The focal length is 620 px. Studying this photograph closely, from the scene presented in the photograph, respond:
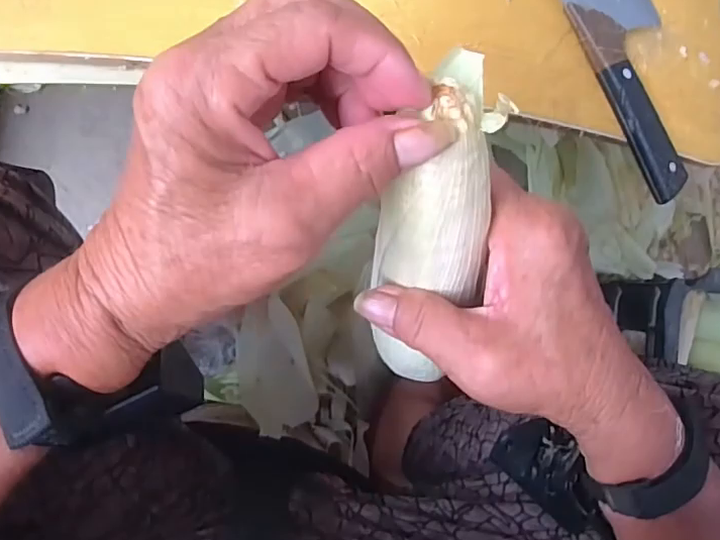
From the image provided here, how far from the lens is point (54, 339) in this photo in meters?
0.17

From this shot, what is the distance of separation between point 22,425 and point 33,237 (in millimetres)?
110

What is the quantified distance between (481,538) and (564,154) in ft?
1.50

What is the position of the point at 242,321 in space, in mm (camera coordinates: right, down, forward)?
(-112, 49, 589)

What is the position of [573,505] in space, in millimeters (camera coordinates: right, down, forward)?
(107, 113, 275)

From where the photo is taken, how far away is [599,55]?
36.8 centimetres

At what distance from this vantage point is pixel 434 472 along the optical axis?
1.688 feet

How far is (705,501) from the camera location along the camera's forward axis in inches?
9.83

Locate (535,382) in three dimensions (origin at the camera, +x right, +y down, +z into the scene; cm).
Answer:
(6.5, 4.1, 22.1)

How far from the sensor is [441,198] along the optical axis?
0.655ft

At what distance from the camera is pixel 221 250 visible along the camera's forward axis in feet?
0.53

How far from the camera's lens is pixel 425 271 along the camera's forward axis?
0.756 ft

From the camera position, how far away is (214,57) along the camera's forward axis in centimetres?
14.7

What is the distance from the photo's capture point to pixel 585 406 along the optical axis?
22.9 cm
